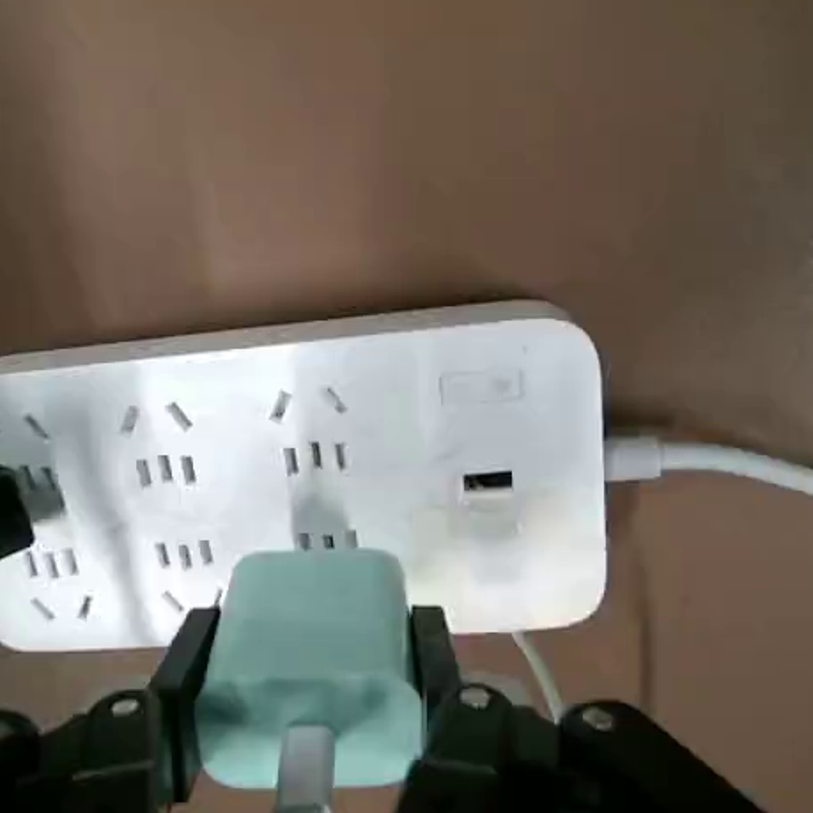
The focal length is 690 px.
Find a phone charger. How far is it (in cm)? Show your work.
Position in the image: (310, 673)
Edges: (206, 671), (411, 663)
Span in pixels = sqrt((411 - 206)^2 + (671 - 663)^2) = 205 px
True span ≈ 3.7 cm
Distance = focal length * true span / span in pixels = 690 * 3.7 / 205 = 12.5 cm
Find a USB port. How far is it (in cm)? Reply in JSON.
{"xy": [489, 482], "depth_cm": 17.7}
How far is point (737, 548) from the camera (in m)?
0.21
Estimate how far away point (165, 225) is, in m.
0.19
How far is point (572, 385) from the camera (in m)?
0.17
